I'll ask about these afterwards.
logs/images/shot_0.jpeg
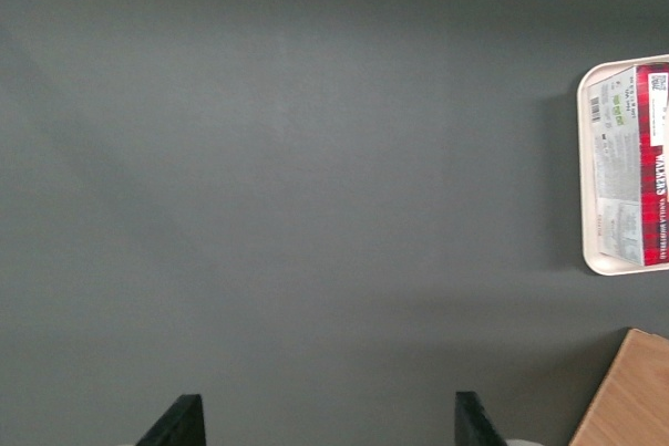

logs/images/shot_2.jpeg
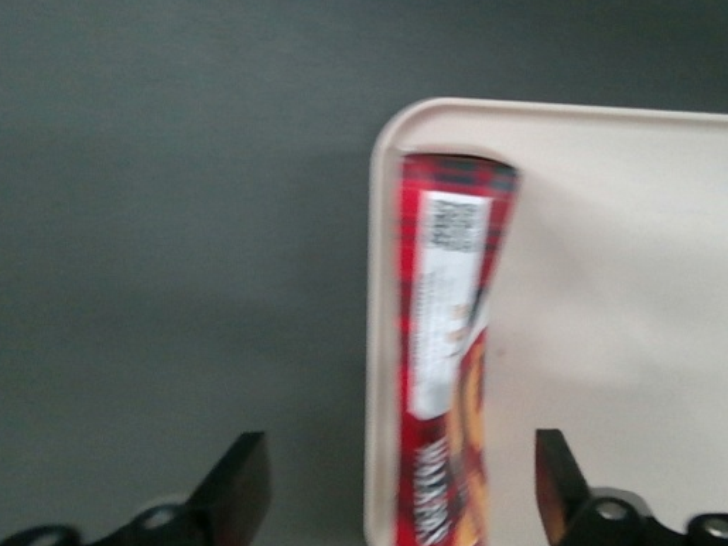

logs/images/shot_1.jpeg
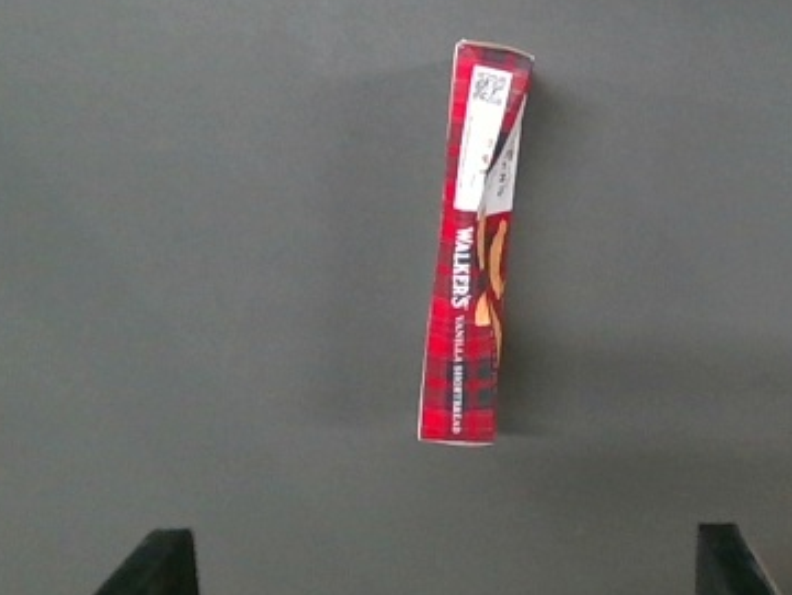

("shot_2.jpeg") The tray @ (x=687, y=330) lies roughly 7 in from the fingertips.
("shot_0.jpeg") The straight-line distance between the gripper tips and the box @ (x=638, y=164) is 18 in.
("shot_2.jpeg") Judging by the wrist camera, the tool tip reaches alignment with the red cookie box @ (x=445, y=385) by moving up.
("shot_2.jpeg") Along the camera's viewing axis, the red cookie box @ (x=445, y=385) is 7 in out.
